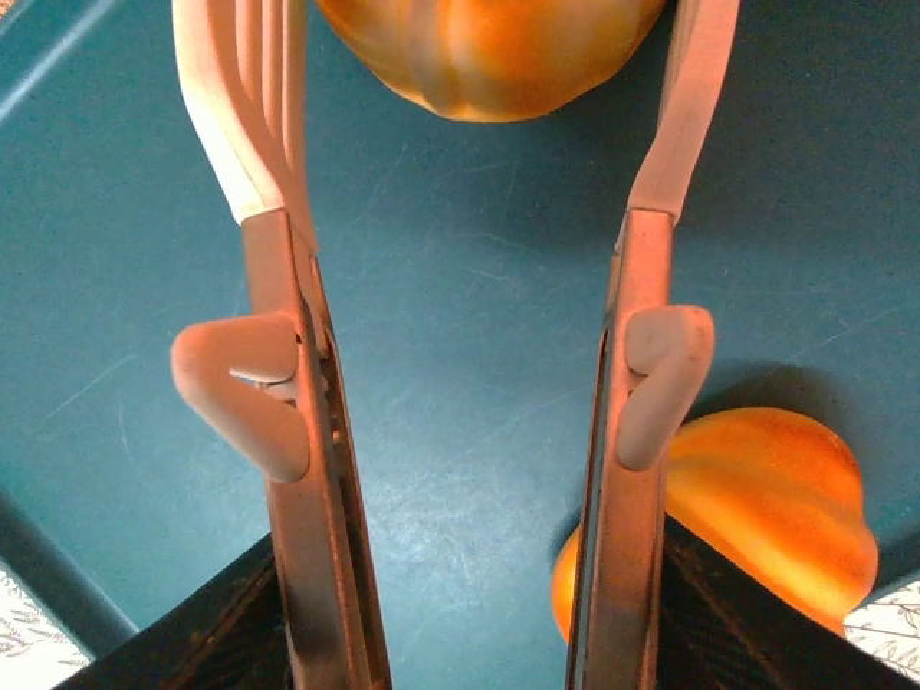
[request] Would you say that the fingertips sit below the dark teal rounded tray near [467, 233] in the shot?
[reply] Yes.
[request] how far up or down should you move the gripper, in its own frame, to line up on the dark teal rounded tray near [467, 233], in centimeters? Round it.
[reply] The gripper's vertical error to the dark teal rounded tray near [467, 233], expressed in its own frame, is 3 centimeters up.
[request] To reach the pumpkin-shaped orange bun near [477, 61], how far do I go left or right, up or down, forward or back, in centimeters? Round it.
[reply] 0 centimeters right, 7 centimeters up and 5 centimeters forward in the gripper frame.
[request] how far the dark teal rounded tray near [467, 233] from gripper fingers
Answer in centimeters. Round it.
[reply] Looks like 9 centimeters.
